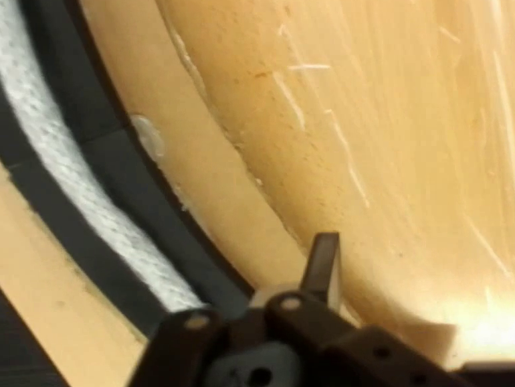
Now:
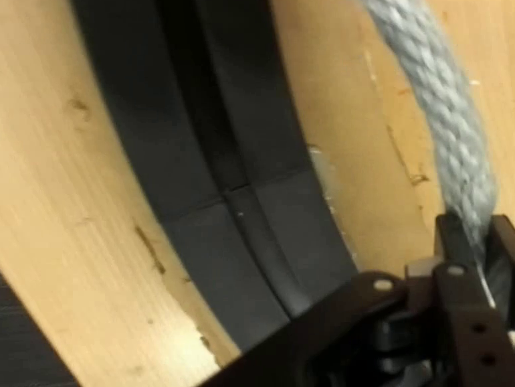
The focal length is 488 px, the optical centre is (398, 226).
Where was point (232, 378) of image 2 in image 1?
on the gripper
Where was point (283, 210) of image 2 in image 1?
[98, 160]
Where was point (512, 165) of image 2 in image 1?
[376, 141]
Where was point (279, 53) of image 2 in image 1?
[79, 37]
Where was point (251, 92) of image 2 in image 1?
[58, 67]
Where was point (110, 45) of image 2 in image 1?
out of view
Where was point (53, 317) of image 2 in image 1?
out of view
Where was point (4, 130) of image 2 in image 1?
out of view
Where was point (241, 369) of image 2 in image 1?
on the gripper
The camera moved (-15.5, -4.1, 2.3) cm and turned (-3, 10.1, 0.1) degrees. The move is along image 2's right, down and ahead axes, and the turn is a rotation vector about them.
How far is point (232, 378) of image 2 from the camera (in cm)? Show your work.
Match in image 1: it moves with the camera, so can't triangulate
Estimated depth: about 9.1 cm
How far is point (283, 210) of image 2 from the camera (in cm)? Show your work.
Match in image 1: (98, 160)
Lens distortion: small
Corrected for the turn = (98, 160) rotated by (3, -10.1, -0.1) degrees = (-40, 123)
Parallax in x = -40 - 283 = -323 px
Pixels from centre = -40 - 398 = -438 px
Depth = (focal length * move right - pixels from centre * move ahead) / parallax = (488 * (-15.5) - (-438) * 2.3) / (-323) = (-7564 - (-1007.4)) / (-323) = -6556.6 / (-323) = 20.3 cm
